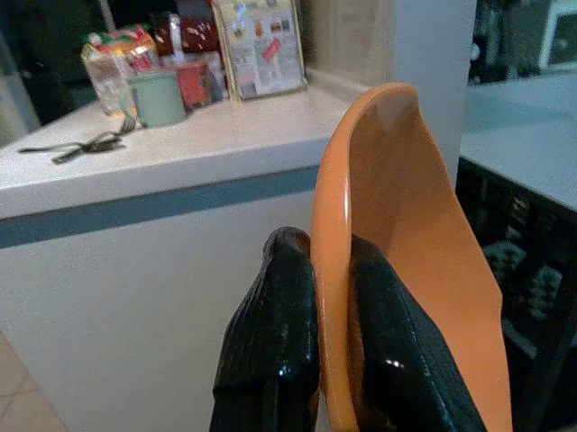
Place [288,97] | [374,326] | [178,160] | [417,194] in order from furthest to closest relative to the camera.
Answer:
[288,97] → [178,160] → [417,194] → [374,326]

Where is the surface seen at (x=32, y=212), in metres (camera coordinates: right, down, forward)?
(-0.284, -0.004, 0.401)

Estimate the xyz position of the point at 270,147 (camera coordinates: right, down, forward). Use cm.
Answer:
(-2.4, -7.8, 41.7)

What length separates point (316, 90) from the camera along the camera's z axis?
0.707 metres

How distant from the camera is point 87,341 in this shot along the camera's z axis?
500 mm

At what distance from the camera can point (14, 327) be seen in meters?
0.472

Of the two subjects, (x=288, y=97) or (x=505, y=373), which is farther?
(x=288, y=97)

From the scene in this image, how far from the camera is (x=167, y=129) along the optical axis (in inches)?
22.08

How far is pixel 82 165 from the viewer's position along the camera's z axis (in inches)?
16.81

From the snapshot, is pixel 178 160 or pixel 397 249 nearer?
pixel 397 249

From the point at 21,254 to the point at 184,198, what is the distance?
0.201 m

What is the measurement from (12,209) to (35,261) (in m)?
0.073

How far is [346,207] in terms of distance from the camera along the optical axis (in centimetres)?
7.9

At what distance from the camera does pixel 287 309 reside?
6.2cm

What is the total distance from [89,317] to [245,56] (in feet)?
1.661

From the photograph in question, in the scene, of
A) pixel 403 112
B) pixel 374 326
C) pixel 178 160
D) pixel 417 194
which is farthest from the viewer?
pixel 178 160

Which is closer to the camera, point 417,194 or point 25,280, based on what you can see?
point 417,194

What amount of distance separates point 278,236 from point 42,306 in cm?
50.7

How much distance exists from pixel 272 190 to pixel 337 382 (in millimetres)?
389

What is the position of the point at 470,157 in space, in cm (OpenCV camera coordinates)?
(27.6, -9.0, 56.7)

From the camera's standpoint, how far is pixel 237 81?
2.282 feet

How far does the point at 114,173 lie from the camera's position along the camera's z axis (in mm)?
399

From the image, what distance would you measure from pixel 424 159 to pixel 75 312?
48.2 centimetres
